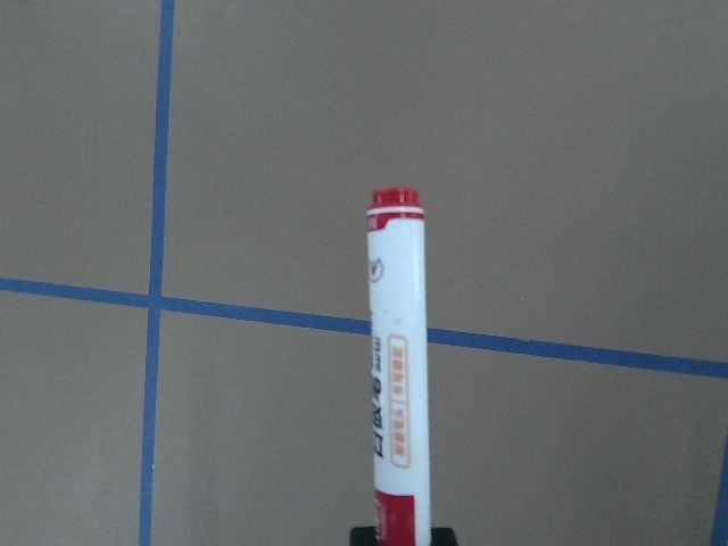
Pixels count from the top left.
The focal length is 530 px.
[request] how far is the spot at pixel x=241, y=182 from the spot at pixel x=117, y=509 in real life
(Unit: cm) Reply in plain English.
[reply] Estimated: 27.7 cm.
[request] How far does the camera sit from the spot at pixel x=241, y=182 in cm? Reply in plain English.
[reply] Maybe 37.2 cm.
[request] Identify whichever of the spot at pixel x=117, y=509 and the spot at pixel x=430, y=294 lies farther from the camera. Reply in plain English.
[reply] The spot at pixel x=117, y=509 is farther.
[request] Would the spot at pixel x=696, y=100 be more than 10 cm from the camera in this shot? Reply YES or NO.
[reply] YES.
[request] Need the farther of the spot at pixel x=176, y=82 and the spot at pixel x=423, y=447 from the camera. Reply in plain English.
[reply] The spot at pixel x=176, y=82, it's more distant.
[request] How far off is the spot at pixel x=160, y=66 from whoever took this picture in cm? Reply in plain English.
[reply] It's roughly 37.5 cm from the lens.
